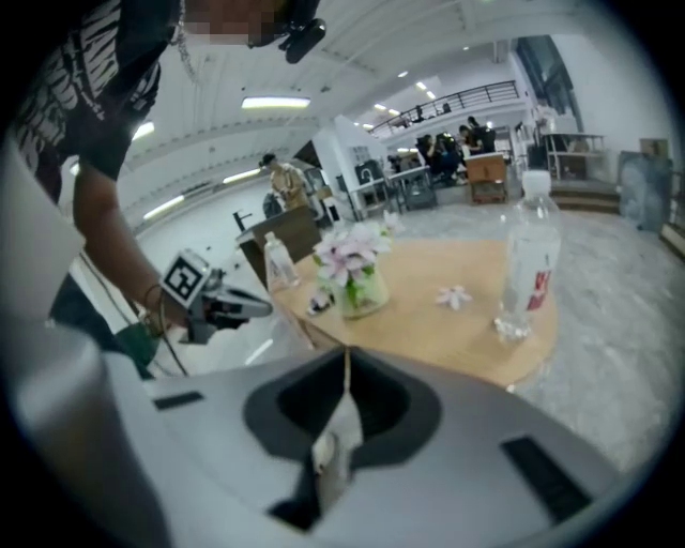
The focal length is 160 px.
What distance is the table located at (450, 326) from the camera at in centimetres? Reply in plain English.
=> 25 centimetres from the camera.
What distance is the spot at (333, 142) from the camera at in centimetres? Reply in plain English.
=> 325 centimetres from the camera.
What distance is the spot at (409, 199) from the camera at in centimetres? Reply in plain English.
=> 303 centimetres from the camera.
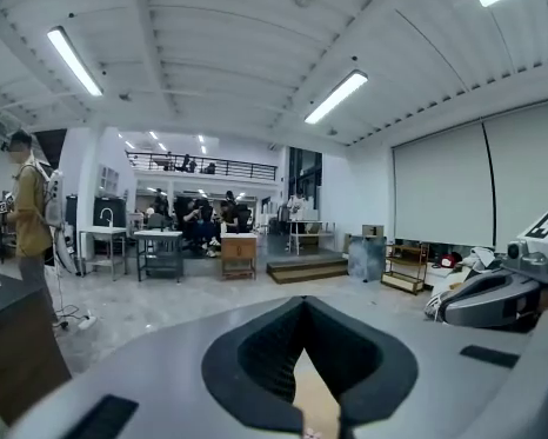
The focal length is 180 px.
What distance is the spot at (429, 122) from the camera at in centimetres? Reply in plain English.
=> 195 centimetres from the camera.
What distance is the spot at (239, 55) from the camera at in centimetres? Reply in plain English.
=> 158 centimetres from the camera.
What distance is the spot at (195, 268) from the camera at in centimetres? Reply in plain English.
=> 309 centimetres from the camera.
